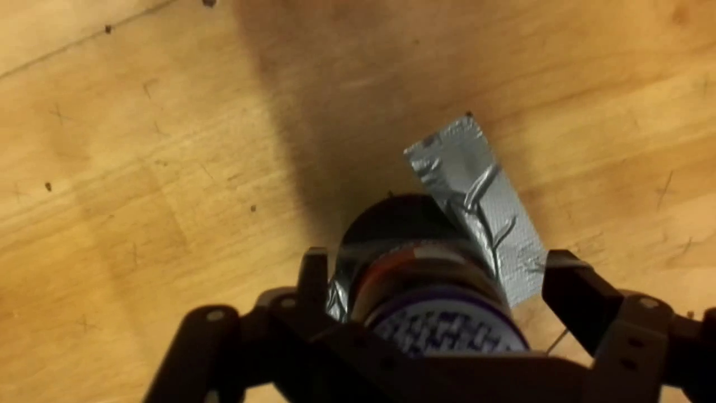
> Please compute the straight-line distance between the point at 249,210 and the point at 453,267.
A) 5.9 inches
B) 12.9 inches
A) 5.9 inches
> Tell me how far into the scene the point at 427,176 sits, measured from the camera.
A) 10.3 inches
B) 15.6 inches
A) 10.3 inches
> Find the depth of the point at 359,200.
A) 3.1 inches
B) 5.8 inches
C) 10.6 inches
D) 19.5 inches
C) 10.6 inches
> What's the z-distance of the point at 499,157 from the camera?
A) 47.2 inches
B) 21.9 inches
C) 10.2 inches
C) 10.2 inches
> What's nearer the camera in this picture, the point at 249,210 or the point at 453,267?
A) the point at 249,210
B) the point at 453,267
B) the point at 453,267
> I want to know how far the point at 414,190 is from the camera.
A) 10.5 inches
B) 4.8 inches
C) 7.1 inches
A) 10.5 inches
